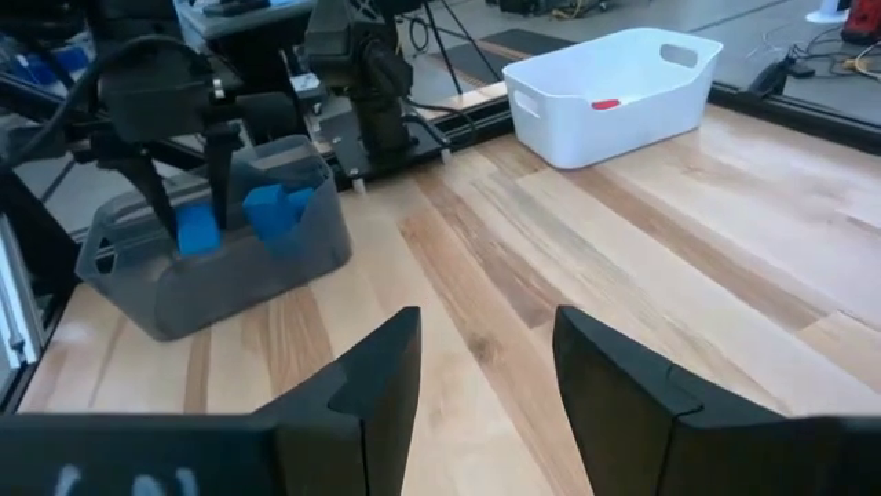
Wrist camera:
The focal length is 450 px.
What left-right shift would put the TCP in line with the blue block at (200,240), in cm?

Left by 21.2 centimetres

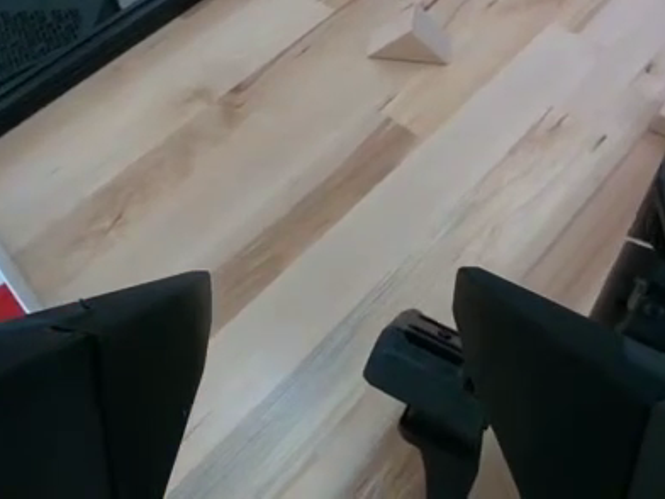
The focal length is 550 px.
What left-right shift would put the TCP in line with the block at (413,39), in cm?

Right by 8.0 centimetres

